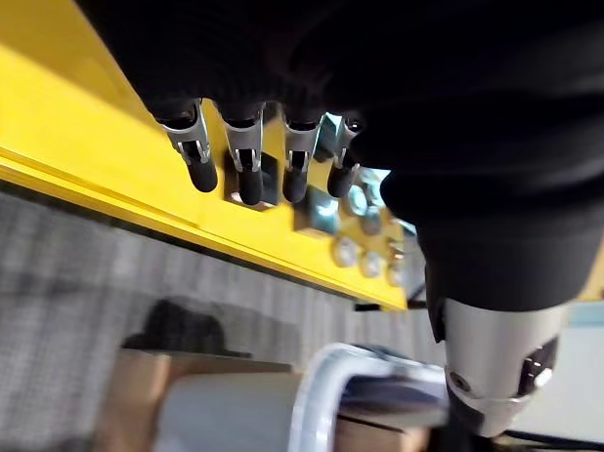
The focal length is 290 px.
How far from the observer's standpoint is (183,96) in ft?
0.28

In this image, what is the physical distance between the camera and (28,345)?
477mm

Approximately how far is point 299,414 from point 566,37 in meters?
0.30

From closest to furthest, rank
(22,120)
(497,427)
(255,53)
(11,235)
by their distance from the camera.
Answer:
(255,53) → (497,427) → (22,120) → (11,235)

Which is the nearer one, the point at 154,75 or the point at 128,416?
the point at 154,75

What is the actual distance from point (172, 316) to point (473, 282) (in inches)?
26.75

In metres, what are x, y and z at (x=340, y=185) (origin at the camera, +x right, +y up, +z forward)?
(0.022, 0.023, 0.168)

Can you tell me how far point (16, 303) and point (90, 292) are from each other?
100 mm

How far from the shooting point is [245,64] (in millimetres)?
69

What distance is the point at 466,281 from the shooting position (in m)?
0.07

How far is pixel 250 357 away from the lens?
757 millimetres

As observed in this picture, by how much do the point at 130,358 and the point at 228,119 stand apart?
2.013 ft

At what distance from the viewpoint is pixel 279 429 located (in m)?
0.29

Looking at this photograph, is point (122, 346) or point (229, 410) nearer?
point (229, 410)

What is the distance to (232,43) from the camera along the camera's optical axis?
0.211ft

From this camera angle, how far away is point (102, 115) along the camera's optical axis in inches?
16.74

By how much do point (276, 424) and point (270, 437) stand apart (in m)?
0.01

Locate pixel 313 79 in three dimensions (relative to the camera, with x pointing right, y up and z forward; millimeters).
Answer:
(2, 32, 65)

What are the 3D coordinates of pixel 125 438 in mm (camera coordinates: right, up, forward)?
(-309, -374, 513)

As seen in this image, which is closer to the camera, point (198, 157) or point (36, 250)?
point (198, 157)

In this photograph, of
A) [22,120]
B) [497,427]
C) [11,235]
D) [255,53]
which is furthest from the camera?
[11,235]

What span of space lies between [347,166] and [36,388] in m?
0.62

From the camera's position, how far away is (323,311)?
38.94 inches
